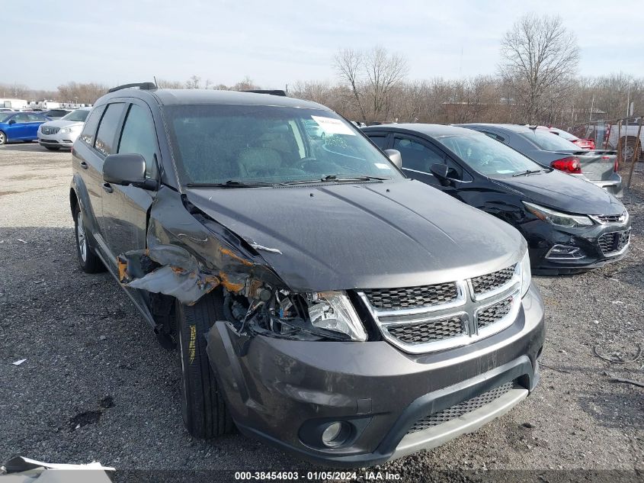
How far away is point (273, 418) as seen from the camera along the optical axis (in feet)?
6.64

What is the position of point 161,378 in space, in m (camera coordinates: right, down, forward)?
(-1.07, 0.91, 3.26)

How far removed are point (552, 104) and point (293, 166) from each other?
46669 mm

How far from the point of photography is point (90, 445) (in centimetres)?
258

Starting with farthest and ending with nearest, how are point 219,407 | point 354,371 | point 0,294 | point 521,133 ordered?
point 521,133 > point 0,294 > point 219,407 > point 354,371

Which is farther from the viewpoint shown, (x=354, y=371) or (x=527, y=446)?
(x=527, y=446)

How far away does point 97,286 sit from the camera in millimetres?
4922

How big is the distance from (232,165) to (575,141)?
10.4 m

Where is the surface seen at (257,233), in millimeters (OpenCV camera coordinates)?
(-308, -40, 2338)

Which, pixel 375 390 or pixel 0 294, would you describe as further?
pixel 0 294

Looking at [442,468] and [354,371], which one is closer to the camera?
[354,371]

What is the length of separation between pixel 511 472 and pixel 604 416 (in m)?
0.92

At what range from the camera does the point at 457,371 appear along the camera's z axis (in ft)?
6.90

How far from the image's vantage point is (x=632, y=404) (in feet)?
10.2

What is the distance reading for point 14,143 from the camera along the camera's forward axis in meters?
23.9

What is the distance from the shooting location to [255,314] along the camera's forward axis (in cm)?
216

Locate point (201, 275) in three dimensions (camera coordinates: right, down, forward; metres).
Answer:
(-0.61, 0.17, 2.47)

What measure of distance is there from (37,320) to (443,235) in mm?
3522

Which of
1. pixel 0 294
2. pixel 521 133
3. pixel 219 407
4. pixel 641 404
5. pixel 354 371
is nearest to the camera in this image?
pixel 354 371

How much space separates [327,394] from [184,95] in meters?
2.58

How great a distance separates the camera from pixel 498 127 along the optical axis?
9086 mm

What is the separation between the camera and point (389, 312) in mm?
2059

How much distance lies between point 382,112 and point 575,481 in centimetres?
5000
